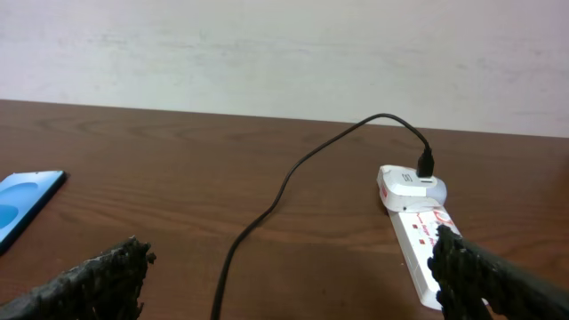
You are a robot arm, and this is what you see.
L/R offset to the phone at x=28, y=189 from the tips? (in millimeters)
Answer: Approximately 330 millimeters left.
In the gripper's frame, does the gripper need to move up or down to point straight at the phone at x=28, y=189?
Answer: The gripper should go down.
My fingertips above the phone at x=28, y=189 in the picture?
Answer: No.
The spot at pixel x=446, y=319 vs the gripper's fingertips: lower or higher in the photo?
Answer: In the photo, the spot at pixel x=446, y=319 appears lower than the gripper's fingertips.
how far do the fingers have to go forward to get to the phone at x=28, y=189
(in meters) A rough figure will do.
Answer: 0.25 meters along the approach axis.
